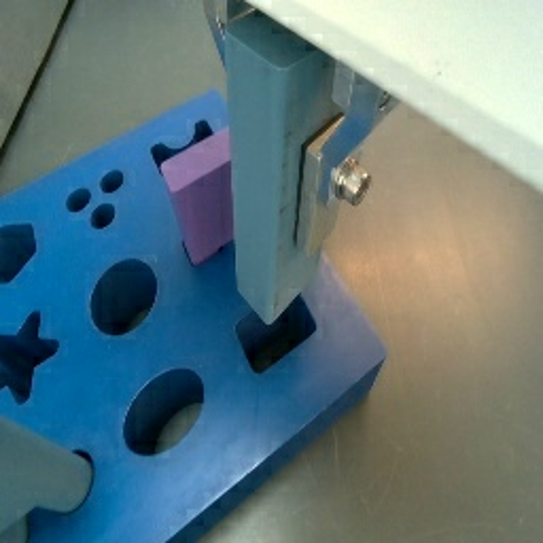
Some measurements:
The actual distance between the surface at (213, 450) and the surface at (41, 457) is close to 3 inches.
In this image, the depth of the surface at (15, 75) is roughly 15 inches.
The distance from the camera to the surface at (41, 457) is 5 inches.
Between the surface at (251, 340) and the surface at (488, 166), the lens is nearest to the surface at (251, 340).
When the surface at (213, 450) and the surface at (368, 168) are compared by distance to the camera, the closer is the surface at (213, 450).
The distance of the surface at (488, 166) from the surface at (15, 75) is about 20 inches.
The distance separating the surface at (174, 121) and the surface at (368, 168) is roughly 7 inches.
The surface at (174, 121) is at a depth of 11 inches.
